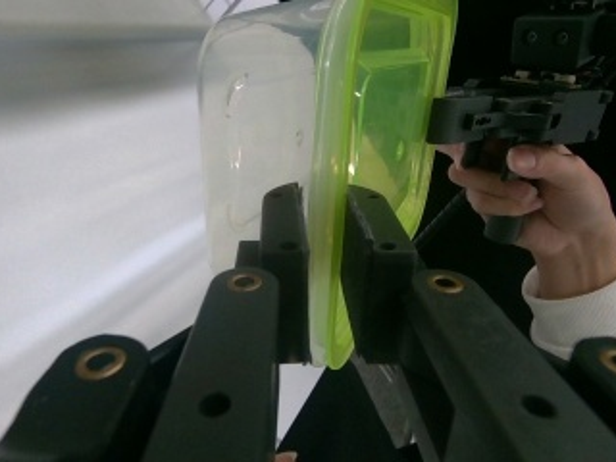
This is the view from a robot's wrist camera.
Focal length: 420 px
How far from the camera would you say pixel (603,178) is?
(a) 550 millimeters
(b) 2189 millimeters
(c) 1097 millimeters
(c) 1097 millimeters
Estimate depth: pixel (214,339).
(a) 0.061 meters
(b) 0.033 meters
(a) 0.061 meters
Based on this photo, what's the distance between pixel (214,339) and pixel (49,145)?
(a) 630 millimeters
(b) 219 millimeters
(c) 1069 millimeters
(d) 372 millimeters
(b) 219 millimeters
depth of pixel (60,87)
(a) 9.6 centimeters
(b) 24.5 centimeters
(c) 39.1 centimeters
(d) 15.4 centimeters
(b) 24.5 centimeters
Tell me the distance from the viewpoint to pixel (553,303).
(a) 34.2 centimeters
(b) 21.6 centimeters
(a) 34.2 centimeters
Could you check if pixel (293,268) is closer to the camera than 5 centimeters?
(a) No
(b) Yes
(a) No
